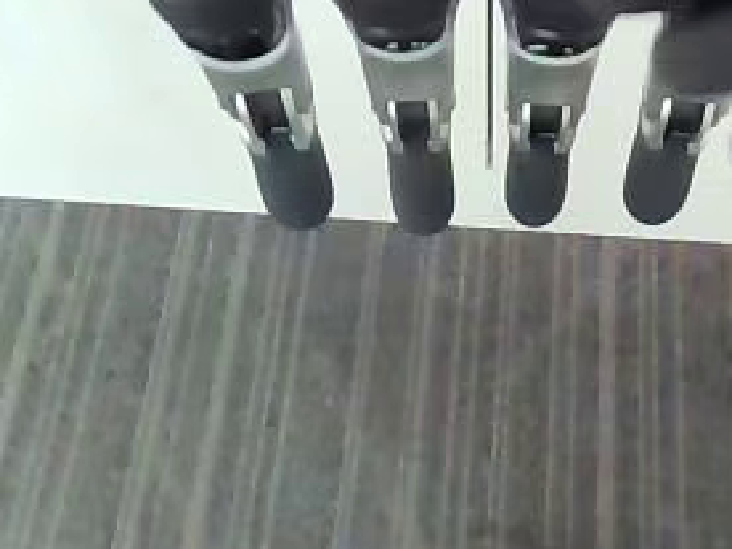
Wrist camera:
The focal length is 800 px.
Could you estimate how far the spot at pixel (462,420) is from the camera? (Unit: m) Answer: About 0.596 m
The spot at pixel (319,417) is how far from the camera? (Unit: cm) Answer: About 61.6 cm
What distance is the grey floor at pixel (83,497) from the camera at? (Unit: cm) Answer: About 62.4 cm
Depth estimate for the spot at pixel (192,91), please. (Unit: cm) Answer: About 56.7 cm
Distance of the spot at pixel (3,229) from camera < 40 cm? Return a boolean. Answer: False
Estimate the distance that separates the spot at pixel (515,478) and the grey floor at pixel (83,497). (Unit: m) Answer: About 0.302 m
